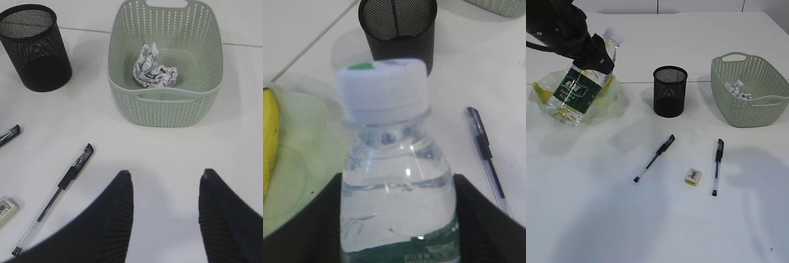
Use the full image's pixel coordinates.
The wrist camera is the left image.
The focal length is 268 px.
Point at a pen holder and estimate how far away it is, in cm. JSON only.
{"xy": [32, 47], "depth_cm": 36.4}
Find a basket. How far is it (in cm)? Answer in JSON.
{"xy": [167, 107], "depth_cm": 33.8}
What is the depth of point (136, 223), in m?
0.318
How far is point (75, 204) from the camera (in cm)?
32.9
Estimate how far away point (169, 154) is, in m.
0.374
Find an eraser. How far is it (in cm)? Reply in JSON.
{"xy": [2, 211], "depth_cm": 30.9}
